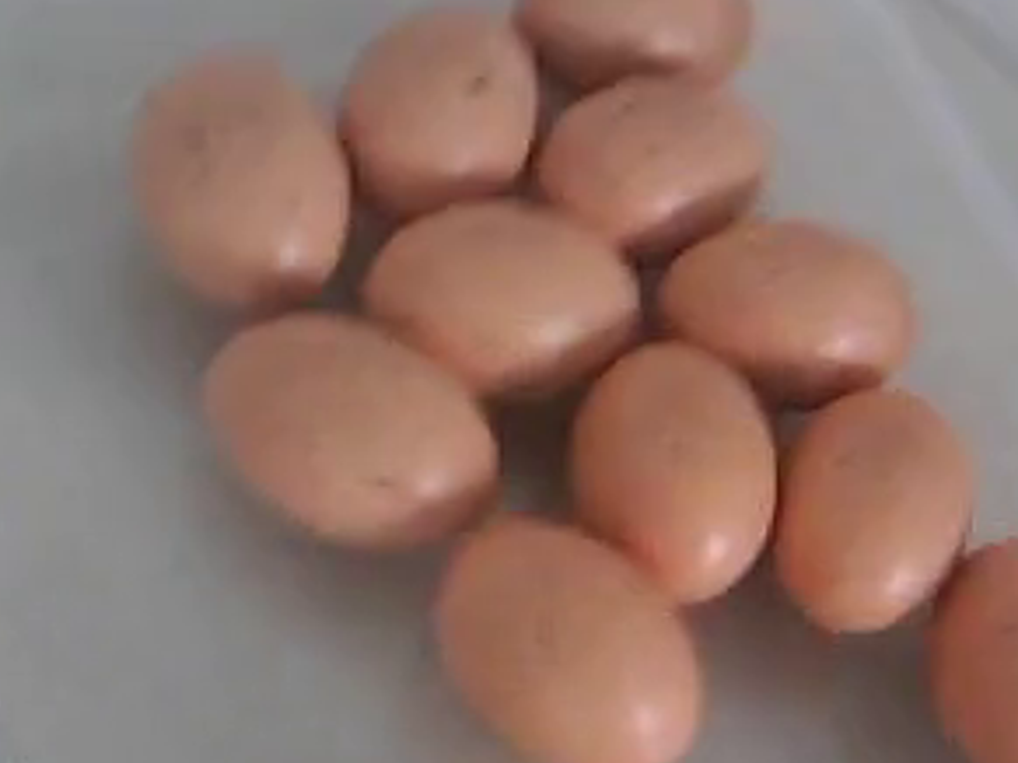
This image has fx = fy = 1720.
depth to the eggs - 307 mm
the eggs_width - 56 mm
